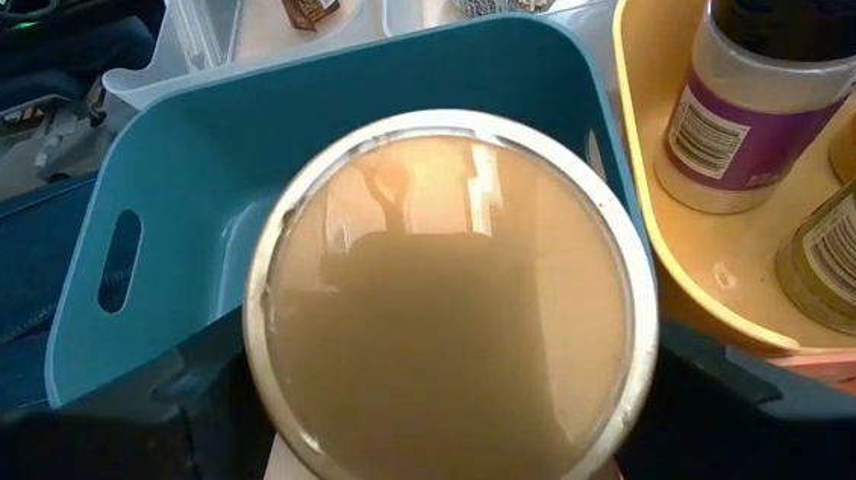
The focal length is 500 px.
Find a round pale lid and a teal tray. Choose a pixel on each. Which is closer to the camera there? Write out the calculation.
Round pale lid: at (452, 296), depth ~ 7.7 cm
Teal tray: at (178, 174), depth ~ 24.3 cm
Depths: 7.7 < 24.3
Answer: round pale lid
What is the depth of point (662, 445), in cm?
7.7
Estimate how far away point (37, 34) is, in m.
0.43
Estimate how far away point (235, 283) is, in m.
0.26
